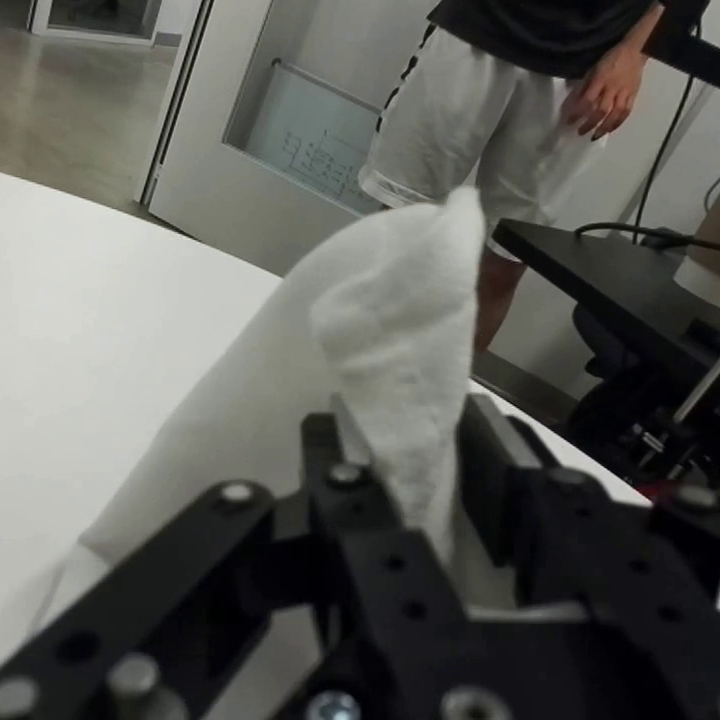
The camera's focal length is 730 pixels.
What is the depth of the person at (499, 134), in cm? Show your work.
Physical size ≈ 39.2 cm
Endpoints: (402, 75), (574, 180)
Size in the image = sqrt((574 - 402)^2 + (180 - 75)^2) = 202 px
Distance = focal length * physical size / size in the image = 730 * 39.2 / 202 = 141.7 cm
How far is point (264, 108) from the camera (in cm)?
231.0
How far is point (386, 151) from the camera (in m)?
1.501
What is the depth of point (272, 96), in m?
2.283
